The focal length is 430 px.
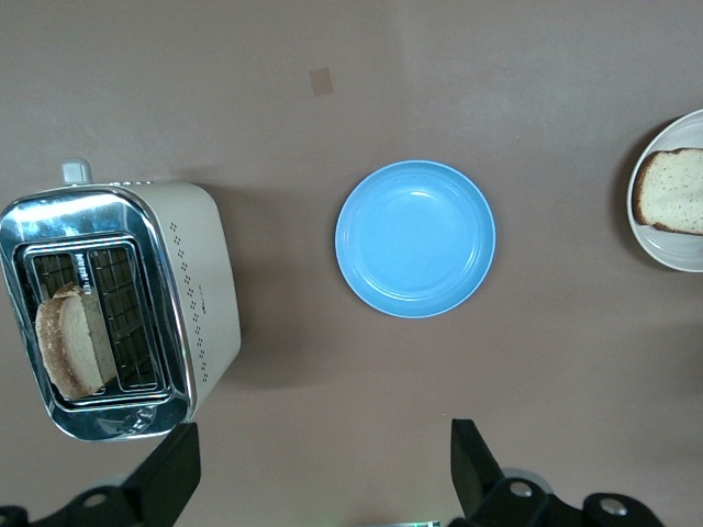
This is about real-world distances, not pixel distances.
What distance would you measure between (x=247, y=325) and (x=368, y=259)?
0.19 meters

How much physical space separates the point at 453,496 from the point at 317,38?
0.66 meters

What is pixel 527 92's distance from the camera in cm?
51.2

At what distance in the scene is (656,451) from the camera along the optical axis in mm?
609

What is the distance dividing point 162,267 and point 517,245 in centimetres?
42.2

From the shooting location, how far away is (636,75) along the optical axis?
0.51 metres

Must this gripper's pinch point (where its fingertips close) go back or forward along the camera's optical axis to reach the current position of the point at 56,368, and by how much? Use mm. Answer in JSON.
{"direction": "forward", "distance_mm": 191}

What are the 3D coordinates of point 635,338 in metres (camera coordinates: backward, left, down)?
(-0.574, -0.381, 0.096)

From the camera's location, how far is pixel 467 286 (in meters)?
0.55

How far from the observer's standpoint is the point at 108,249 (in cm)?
40.2

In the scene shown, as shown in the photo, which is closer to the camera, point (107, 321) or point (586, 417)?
point (107, 321)

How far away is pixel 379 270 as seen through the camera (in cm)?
55.1

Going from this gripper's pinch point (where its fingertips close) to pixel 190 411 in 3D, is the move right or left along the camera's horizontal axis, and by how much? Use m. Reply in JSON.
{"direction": "left", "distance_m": 0.151}

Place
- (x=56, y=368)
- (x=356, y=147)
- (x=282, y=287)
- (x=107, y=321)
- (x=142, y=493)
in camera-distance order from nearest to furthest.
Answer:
(x=142, y=493), (x=56, y=368), (x=107, y=321), (x=356, y=147), (x=282, y=287)

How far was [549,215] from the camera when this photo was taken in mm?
542

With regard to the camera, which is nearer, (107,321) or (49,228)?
(49,228)

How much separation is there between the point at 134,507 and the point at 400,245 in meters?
0.46

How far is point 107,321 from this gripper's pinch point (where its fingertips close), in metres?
0.33

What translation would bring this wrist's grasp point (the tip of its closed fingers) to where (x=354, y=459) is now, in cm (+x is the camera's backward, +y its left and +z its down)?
(-45.9, -0.9, 21.9)

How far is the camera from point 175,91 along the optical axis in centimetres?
52.0

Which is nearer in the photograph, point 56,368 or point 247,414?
point 56,368

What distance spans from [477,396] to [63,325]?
50.1 cm

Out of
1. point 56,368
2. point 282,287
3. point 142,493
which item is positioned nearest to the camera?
point 142,493

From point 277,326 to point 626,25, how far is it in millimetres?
566

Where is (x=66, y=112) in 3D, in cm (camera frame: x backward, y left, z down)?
(-52.8, 36.2, -19.5)

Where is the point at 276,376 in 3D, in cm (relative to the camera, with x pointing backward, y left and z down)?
(-59.8, 11.1, 15.2)

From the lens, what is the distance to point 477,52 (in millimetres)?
504
